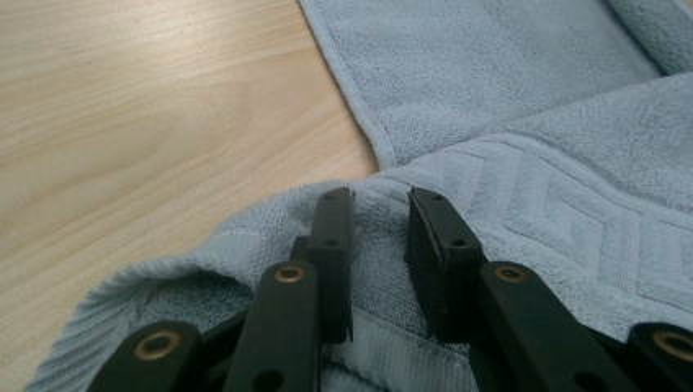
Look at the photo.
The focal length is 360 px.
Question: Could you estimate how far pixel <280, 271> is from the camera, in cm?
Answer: 6.9

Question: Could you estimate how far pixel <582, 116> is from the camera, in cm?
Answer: 16.3

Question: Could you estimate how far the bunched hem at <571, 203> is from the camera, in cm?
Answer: 13.4

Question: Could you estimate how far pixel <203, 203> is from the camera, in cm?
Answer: 11.9

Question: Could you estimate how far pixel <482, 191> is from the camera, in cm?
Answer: 12.0

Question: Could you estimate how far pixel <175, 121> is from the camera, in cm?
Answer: 13.2

